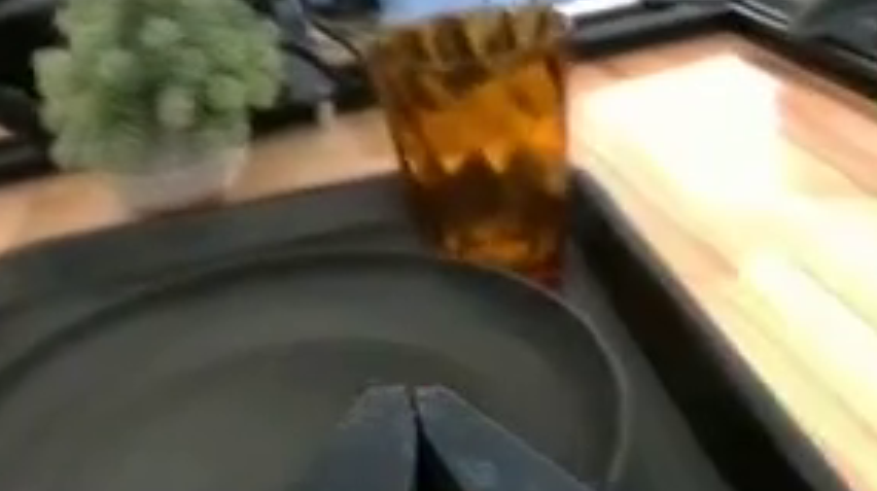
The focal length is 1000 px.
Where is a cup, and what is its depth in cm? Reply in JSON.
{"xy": [470, 72], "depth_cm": 42.3}
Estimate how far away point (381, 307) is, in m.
0.42
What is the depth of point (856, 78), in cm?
60.1
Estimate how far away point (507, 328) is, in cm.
38.0
